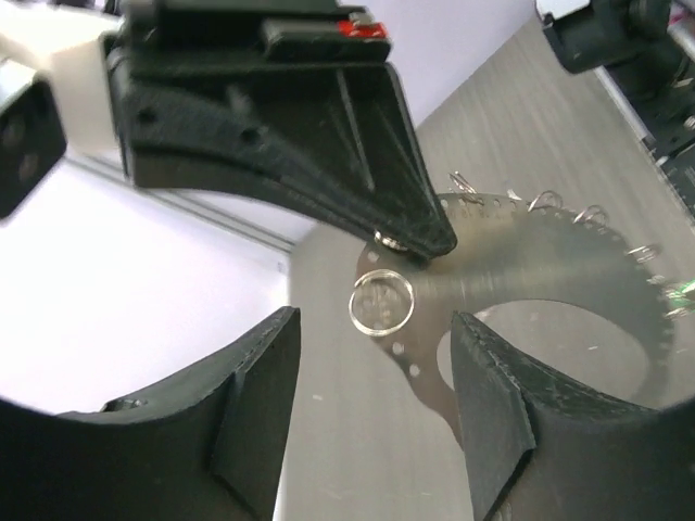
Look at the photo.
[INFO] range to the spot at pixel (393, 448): 24 inches.
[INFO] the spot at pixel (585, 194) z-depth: 20 inches.
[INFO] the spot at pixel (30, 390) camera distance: 27 inches.
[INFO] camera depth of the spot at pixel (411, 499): 22 inches.
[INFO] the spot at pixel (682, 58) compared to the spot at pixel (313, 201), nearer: The spot at pixel (313, 201).
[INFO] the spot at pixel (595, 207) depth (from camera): 19 inches.
